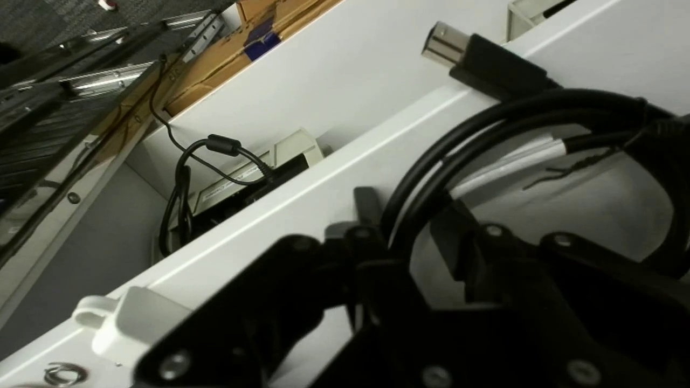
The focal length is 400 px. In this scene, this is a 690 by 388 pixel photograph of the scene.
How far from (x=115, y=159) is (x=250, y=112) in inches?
6.23

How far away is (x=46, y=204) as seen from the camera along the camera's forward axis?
0.307 metres

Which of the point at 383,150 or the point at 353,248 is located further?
the point at 383,150

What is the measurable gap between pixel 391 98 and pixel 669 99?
350 millimetres

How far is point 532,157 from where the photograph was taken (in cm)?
14.8

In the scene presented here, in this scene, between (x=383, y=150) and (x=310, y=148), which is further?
(x=310, y=148)

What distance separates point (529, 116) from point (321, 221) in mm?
92

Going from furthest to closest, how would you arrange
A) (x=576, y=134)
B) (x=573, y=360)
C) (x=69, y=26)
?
1. (x=69, y=26)
2. (x=576, y=134)
3. (x=573, y=360)

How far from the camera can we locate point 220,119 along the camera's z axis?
1.614 ft

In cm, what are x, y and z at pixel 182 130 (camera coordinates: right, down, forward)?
(-20.6, -8.1, 49.7)

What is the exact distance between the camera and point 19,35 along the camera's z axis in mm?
1309

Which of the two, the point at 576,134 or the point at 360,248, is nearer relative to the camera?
the point at 360,248

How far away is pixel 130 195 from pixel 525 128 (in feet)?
1.507

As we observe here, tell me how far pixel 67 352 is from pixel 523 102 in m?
0.216

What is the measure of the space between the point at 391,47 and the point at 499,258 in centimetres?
40.6

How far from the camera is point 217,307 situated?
9.4cm

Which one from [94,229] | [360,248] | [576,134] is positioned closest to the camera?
[360,248]

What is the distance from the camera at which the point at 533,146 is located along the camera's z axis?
0.497ft

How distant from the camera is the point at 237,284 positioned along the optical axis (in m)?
0.102

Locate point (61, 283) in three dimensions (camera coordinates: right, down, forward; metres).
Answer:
(-0.235, 0.073, 0.327)

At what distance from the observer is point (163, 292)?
0.591 ft

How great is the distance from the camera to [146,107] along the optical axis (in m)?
0.523

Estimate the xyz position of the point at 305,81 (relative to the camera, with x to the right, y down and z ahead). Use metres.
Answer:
(-0.049, -0.137, 0.474)
